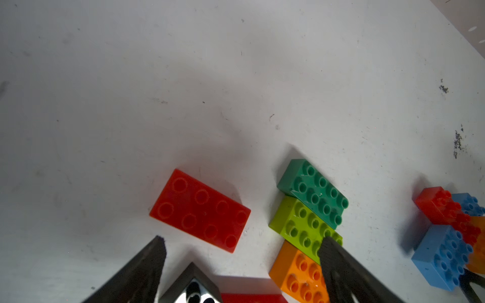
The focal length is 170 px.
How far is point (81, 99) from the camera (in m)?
0.114
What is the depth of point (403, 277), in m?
0.216
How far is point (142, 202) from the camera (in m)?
0.122
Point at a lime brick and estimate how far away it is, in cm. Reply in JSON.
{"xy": [300, 226], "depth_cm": 14.4}
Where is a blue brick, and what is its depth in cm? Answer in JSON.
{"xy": [440, 257], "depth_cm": 18.9}
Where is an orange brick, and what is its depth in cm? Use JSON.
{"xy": [295, 273], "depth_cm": 13.8}
